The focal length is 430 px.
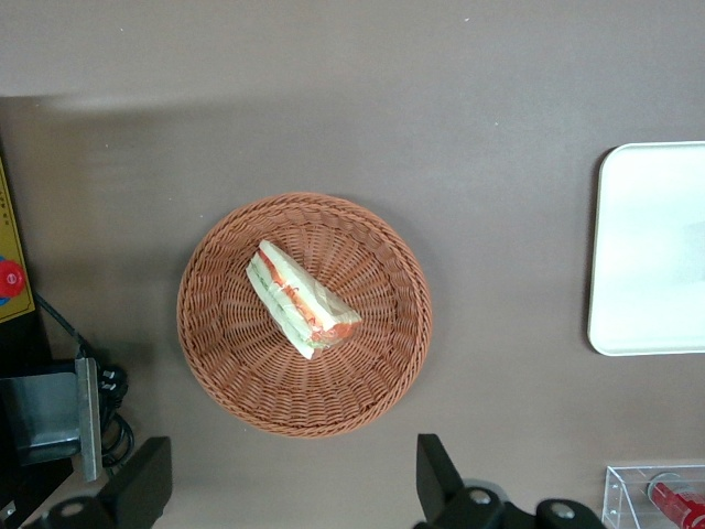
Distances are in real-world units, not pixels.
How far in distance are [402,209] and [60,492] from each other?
0.604 m

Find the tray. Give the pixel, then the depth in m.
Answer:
(643, 255), 0.530 m

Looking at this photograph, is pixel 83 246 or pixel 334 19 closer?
pixel 334 19

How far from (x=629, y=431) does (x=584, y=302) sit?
19.7cm

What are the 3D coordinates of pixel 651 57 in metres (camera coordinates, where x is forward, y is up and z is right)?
(0.490, 0.244, 0.341)

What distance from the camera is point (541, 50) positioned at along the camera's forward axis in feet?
1.599

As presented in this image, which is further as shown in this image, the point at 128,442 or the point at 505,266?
the point at 128,442

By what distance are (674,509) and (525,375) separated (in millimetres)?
254

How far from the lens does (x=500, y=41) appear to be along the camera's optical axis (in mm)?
486

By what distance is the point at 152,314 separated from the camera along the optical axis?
21.26 inches

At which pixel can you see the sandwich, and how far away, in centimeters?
(299, 298), 43.3 centimeters

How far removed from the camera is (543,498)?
0.593 meters

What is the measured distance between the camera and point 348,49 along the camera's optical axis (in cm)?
48.5

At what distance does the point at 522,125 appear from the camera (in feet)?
1.648

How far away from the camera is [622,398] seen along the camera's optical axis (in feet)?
1.860

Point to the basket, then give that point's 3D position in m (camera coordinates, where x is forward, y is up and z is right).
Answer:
[230, 364], at (0.531, -0.117, -0.155)

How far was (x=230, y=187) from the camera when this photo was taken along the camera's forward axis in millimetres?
512

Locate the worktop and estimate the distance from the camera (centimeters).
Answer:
(353,99), 49.6 centimeters

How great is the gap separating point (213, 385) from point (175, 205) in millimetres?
220

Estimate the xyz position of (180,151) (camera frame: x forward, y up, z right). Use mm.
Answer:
(504, 140, -208)

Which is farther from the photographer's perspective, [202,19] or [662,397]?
[662,397]
